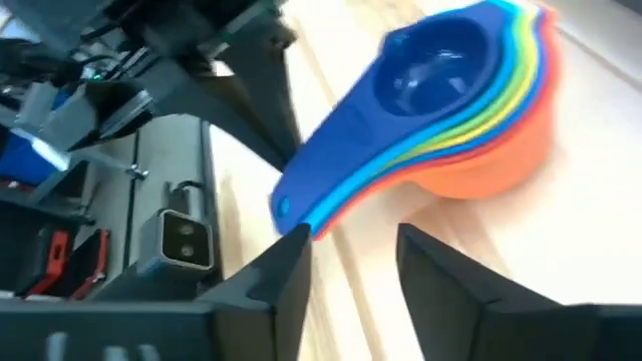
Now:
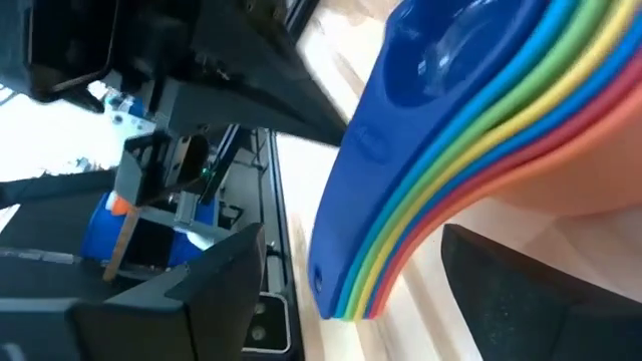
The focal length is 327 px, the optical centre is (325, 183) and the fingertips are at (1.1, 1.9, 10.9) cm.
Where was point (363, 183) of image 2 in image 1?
[345, 152]
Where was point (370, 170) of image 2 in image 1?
[353, 146]
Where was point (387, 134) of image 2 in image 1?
[371, 125]
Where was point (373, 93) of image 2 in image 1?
[363, 90]
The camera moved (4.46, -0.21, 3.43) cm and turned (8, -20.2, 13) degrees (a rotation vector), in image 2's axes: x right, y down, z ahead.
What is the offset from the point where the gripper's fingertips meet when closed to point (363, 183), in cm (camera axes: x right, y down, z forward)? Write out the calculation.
In image 1: (345, 152)
Lens distortion: small
Corrected for the turn = (345, 152) rotated by (-8, 20.2, -13) degrees = (464, 179)
Disparity in x = 464 - 363 = 101 px
Pixels from centre = 464 - 325 = 139 px
Depth = (focal length * move right - pixels from centre * move ahead) / disparity = (327 * 4.46 - 139 * 3.43) / 101 = (1458.42 - 476.77) / 101 = 981.65 / 101 = 9.7 cm
Right of the camera = (x - centre x) * depth / focal length = (363 - 325) * 9.7 / 327 = 1.1 cm
Down from the camera = (y - centre y) * depth / focal length = (183 - 183) * 9.7 / 327 = 0.0 cm
Offset = (right, down, depth) - fingertips = (1.1, 0.0, 9.7) - (1.1, 1.9, 10.9) = (0.0, -1.9, -1.2) cm
Would the fingertips close on that exact spot? no
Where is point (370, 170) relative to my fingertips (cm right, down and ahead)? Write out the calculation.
In image 1: (353, 146)
Lens distortion: small
Corrected for the turn = (353, 146) rotated by (-8, 20.2, -13) degrees = (472, 171)
Disparity in x = 472 - 370 = 102 px
Pixels from centre = 472 - 325 = 147 px
Depth = (focal length * move right - pixels from centre * move ahead) / disparity = (327 * 4.46 - 147 * 3.43) / 102 = (1458.42 - 504.21) / 102 = 954.21 / 102 = 9.4 cm
Right of the camera = (x - centre x) * depth / focal length = (370 - 325) * 9.4 / 327 = 1.3 cm
Down from the camera = (y - centre y) * depth / focal length = (170 - 183) * 9.4 / 327 = -0.4 cm
Offset = (right, down, depth) - fingertips = (1.3, -0.4, 9.4) - (1.1, 1.9, 10.9) = (0.2, -2.3, -1.5) cm
Would the fingertips close on that exact spot? no
